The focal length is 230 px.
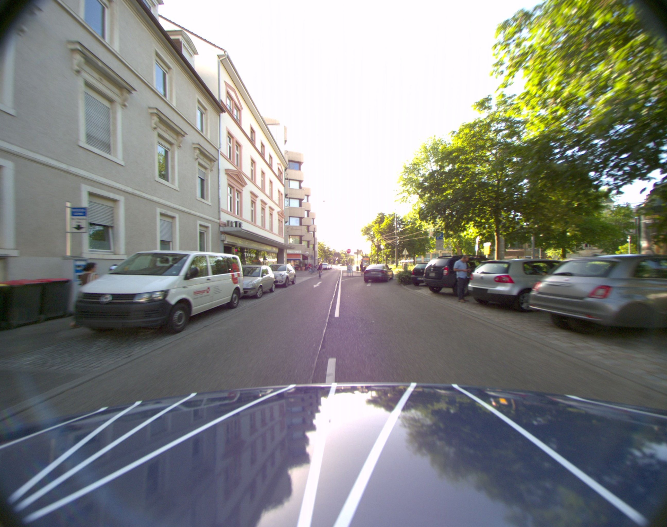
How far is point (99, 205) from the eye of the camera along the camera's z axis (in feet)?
26.4

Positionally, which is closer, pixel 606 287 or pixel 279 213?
pixel 606 287

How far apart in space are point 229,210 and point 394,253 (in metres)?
41.2

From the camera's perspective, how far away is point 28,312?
5459 millimetres

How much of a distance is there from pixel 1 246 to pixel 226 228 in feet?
34.5

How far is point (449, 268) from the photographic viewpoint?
9.34 m

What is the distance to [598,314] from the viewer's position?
395 centimetres

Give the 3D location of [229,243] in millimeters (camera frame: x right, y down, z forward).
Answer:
(-7412, -1610, 16439)

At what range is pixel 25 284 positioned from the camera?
6.02 metres

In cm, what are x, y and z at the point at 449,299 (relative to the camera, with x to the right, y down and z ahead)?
(465, 135, 951)

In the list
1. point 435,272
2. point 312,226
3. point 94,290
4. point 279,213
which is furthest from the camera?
point 312,226

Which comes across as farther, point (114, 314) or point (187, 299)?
point (187, 299)

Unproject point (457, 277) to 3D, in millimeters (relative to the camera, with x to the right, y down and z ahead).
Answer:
(4377, 404, 8368)

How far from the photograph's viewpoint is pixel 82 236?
6.53 m

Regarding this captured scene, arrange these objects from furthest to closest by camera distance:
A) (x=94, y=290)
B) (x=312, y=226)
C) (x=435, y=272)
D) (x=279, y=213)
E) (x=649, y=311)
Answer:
(x=312, y=226)
(x=279, y=213)
(x=435, y=272)
(x=94, y=290)
(x=649, y=311)

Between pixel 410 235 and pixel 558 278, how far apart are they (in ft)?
167

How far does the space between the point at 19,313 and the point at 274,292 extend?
29.8 feet

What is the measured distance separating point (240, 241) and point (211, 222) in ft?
12.3

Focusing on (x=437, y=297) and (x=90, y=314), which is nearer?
(x=90, y=314)

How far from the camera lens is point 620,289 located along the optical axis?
399 cm

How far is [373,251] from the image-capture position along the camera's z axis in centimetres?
7106

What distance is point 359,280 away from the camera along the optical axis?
21.4 metres

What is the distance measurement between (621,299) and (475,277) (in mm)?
3750
